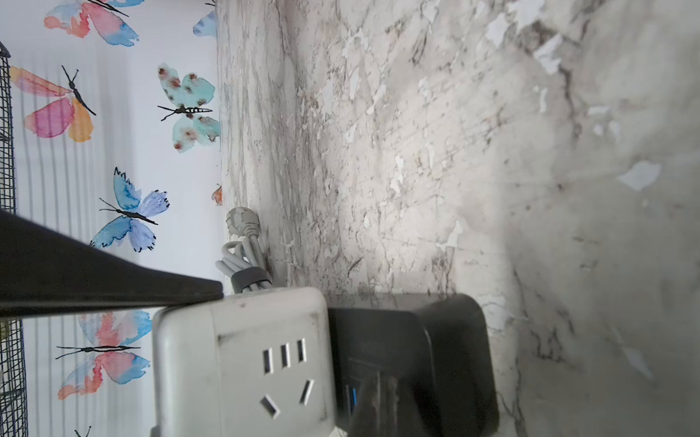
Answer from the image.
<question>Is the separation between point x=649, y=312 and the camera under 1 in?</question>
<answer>No.</answer>
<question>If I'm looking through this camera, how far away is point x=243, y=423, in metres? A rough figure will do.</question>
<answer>0.10</answer>
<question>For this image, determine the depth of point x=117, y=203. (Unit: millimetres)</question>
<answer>573</answer>
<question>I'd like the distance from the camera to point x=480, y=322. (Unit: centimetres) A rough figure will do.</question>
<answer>10</answer>
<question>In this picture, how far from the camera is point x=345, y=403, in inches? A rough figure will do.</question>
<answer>5</answer>
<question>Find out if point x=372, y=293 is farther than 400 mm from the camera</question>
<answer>No.</answer>
